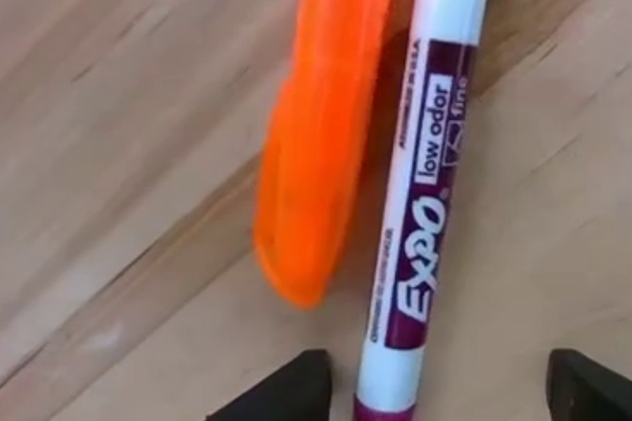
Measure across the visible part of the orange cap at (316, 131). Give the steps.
Actual size ≈ 1.3 cm
Endpoints: (271, 123), (364, 141)
Apparent size = √((364 - 271)² + (141 - 123)²) = 95 px
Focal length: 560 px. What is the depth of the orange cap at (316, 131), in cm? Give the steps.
Distance = focal length × actual size / apparent size = 560 × 1.3 / 95 = 7.7 cm
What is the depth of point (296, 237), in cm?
7.7
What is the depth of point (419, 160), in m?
0.072
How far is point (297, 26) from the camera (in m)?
0.068
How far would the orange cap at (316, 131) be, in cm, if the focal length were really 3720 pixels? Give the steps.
Distance = focal length × actual size / apparent size = 3720 × 1.3 / 95 = 50.9 cm
